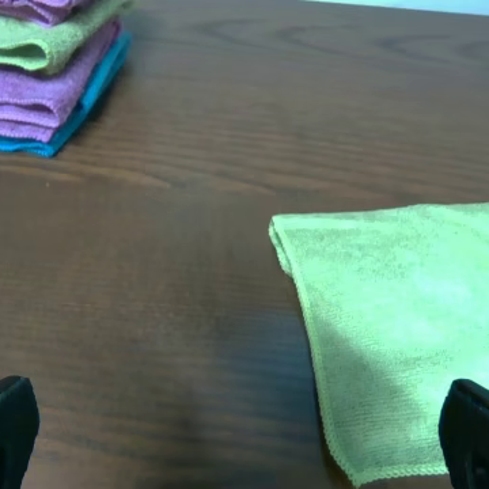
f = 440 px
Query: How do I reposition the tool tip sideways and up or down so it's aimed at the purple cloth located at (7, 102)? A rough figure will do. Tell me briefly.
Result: Just 16 cm to the left and 3 cm up.
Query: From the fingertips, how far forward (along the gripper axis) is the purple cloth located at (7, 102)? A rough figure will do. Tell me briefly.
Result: Estimated 24 cm.
